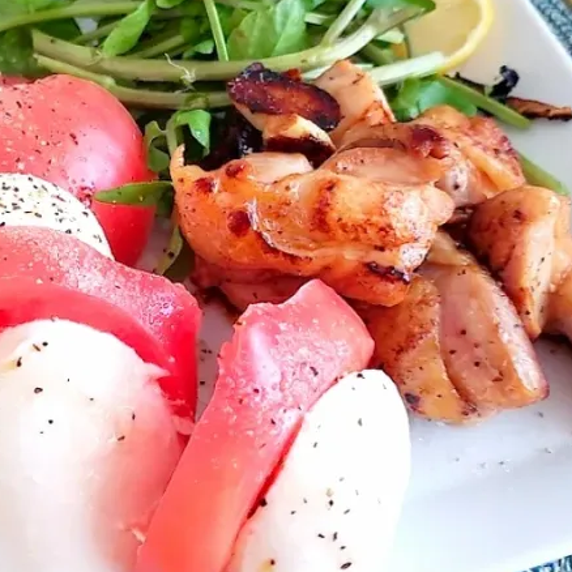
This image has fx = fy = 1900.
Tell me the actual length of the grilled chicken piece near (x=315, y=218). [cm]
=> 6cm
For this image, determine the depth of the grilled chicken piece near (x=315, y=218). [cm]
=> 40cm
